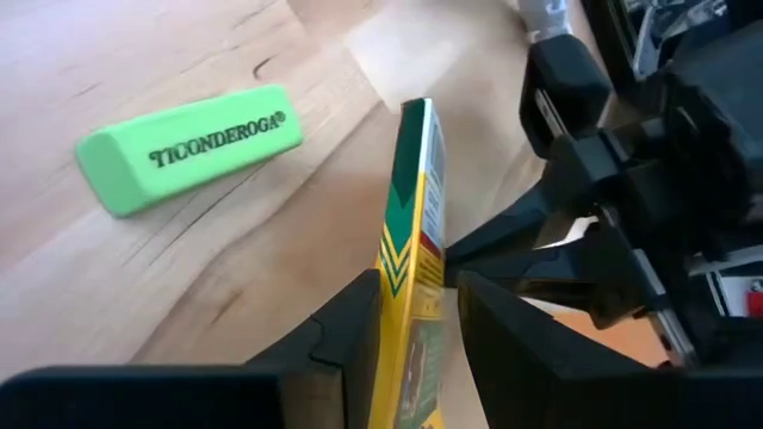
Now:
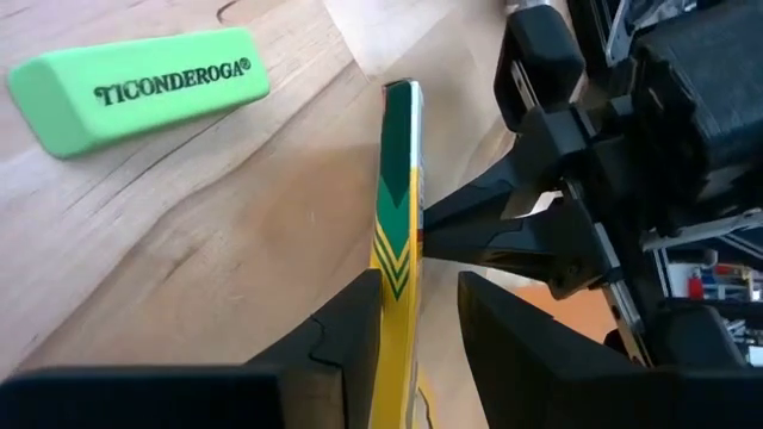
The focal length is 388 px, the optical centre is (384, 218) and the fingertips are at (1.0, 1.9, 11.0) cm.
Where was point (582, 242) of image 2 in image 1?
[622, 269]
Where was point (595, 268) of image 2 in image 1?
[639, 296]
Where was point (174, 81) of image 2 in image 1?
[217, 139]
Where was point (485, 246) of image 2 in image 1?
[519, 276]
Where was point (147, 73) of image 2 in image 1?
[194, 134]
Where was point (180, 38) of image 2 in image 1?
[222, 99]
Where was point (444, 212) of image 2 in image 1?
[474, 244]
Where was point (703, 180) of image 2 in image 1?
[748, 203]
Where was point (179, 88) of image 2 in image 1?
[222, 145]
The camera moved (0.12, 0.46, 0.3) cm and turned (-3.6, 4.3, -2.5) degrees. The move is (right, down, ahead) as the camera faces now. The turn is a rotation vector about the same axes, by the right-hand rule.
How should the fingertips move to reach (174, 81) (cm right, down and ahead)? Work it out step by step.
In image 1: (217, 139)
Lens distortion: small
Corrected for the turn = (217, 139) rotated by (3.6, -4.3, 2.5) degrees = (183, 102)
Shift in y = 102 - 81 = 21 px
Pixels from centre = 102 - 218 = -116 px
Depth = (focal length * move down - pixels from centre * move ahead) / shift = (388 * 0.46 - (-116) * 0.3) / 21 = (178.48 - (-34.8)) / 21 = 213.28 / 21 = 10.2 cm
Right of the camera = (x - centre x) * depth / focal length = (174 - 384) * 10.2 / 388 = -5.5 cm
Down from the camera = (y - centre y) * depth / focal length = (81 - 218) * 10.2 / 388 = -3.6 cm
Offset = (right, down, depth) - fingertips = (-5.5, -3.6, 10.2) - (1.0, 1.9, 11.0) = (-6.5, -5.5, -0.8) cm
Between the fingers? no
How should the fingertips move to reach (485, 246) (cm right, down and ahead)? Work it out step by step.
In image 1: (519, 276)
Lens distortion: small
Corrected for the turn = (519, 276) rotated by (3.6, -4.3, 2.5) degrees = (484, 255)
Shift in y = 255 - 246 = 9 px, too small to triangulate
Depth: about 15.7 cm
Right of the camera = (x - centre x) * depth / focal length = (485 - 384) * 15.7 / 388 = 4.1 cm
Down from the camera = (y - centre y) * depth / focal length = (246 - 218) * 15.7 / 388 = 1.1 cm
Offset = (right, down, depth) - fingertips = (4.1, 1.1, 15.7) - (1.0, 1.9, 11.0) = (3.1, -0.8, 4.7) cm
Between the fingers? no
